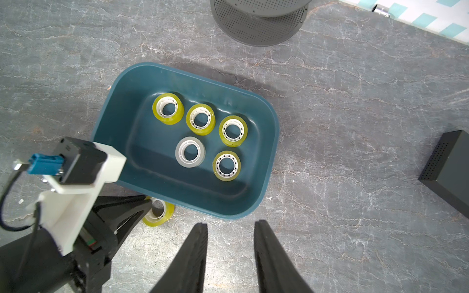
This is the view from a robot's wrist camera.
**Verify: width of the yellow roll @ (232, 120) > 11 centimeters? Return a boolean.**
false

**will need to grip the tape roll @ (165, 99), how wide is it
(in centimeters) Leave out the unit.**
5.3

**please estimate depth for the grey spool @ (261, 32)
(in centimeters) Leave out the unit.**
32.1

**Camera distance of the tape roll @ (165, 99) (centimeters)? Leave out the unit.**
28.5

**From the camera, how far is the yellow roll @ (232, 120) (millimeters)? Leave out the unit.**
279

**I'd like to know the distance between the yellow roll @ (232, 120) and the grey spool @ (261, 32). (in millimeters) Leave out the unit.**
181

